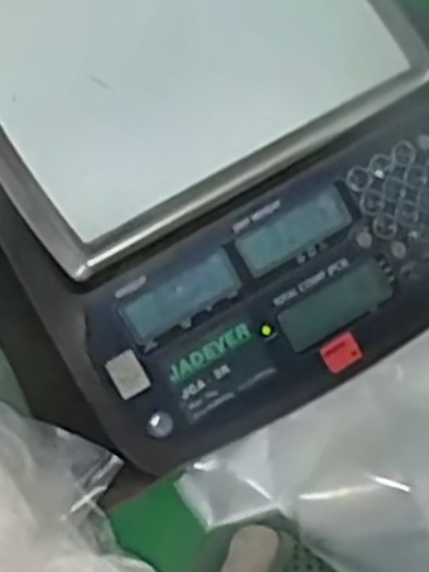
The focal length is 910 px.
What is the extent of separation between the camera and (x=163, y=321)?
1.942 ft

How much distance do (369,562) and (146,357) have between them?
7.57 inches

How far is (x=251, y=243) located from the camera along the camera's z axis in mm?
604

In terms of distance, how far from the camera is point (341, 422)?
631mm

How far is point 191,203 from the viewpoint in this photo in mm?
594

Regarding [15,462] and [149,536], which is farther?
[149,536]

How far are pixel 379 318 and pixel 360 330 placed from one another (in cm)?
1.5

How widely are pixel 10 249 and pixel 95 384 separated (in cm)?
10.2

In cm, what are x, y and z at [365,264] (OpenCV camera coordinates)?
(10.2, -1.5, 61.6)

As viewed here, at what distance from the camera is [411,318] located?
0.62 meters

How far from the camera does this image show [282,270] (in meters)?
0.61

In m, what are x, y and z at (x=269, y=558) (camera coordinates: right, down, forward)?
(0.036, 0.177, 0.603)

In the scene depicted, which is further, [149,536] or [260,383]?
[149,536]

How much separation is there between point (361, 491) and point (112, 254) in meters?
0.23

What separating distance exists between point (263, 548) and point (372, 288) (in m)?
0.19

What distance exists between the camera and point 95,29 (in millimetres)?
607

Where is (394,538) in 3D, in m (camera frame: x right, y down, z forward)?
(0.114, 0.160, 0.586)

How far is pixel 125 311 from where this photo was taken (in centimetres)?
58.8

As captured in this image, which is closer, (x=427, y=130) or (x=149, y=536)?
(x=427, y=130)

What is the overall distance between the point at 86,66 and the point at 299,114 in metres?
0.15

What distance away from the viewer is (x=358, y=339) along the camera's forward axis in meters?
0.61
